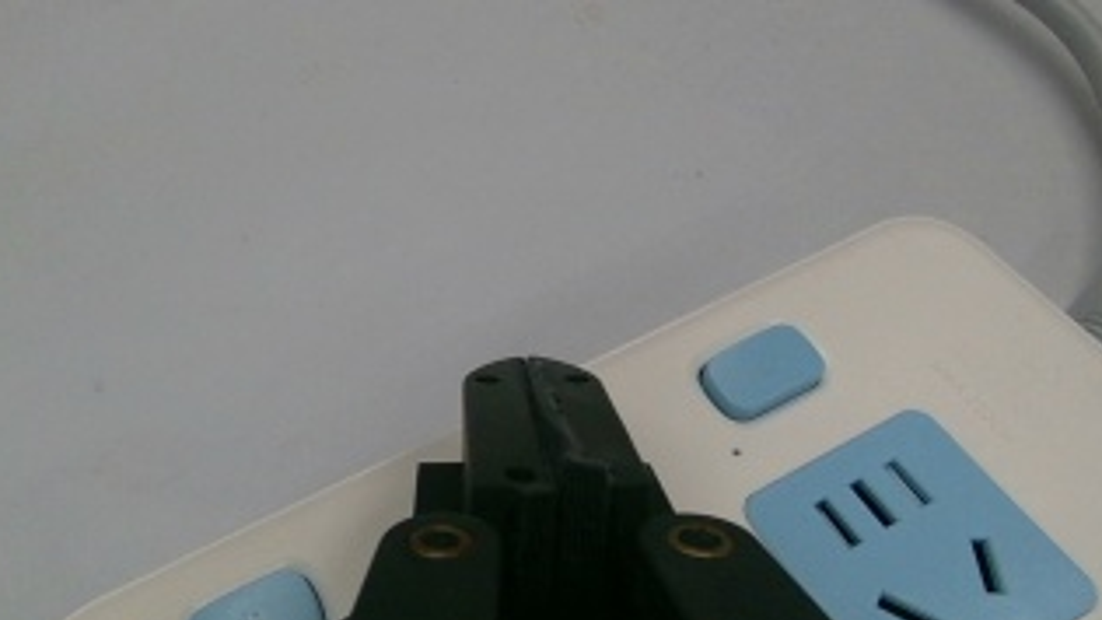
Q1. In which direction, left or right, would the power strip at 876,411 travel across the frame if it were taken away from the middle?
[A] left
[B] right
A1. B

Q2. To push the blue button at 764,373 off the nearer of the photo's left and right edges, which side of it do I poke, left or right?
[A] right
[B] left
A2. B

